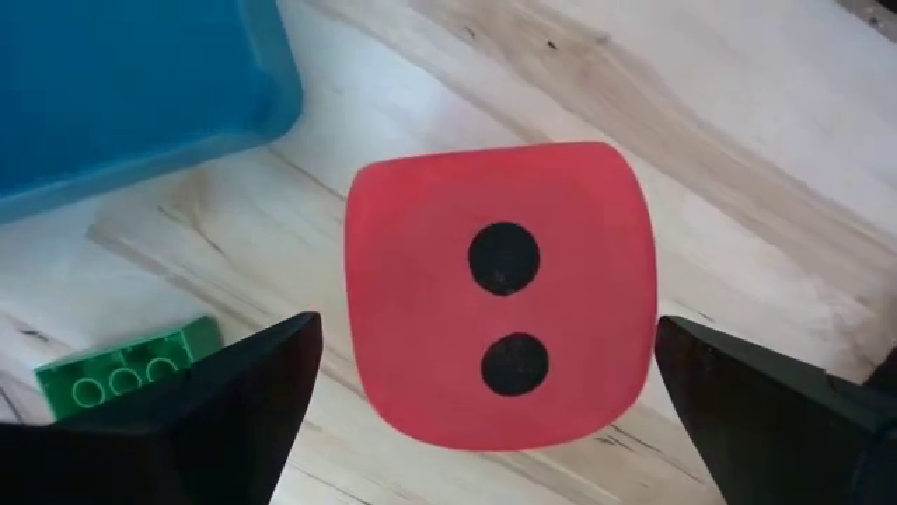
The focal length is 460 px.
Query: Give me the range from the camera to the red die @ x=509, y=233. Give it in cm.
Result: 11.2 cm
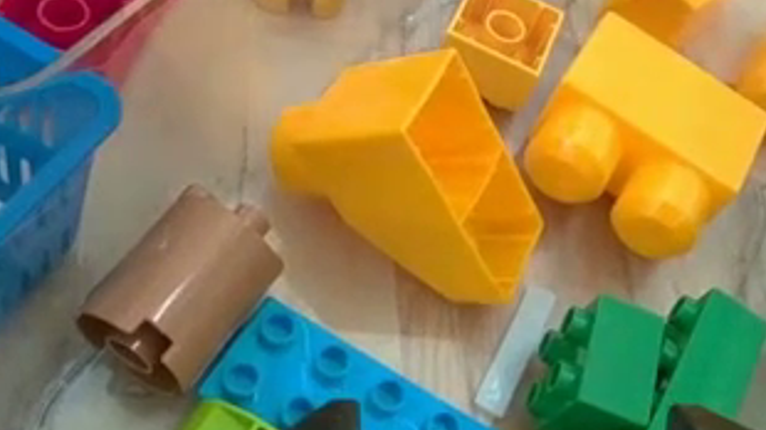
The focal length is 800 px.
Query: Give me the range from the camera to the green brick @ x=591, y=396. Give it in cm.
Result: 19.8 cm
